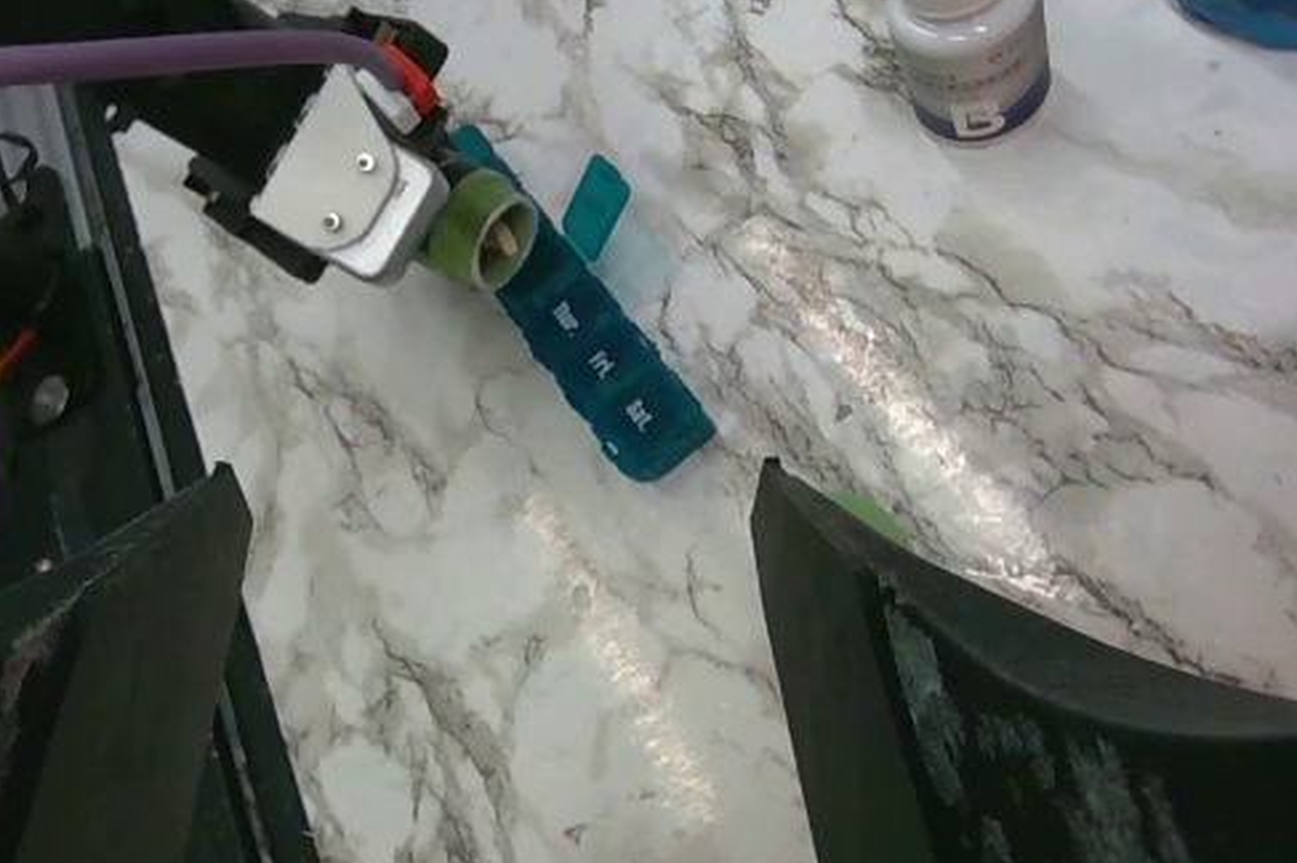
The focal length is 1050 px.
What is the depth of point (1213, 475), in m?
0.326
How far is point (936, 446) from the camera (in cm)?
36.9
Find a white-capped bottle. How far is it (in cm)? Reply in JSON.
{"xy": [968, 27], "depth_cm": 34.4}
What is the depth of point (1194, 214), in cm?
35.6
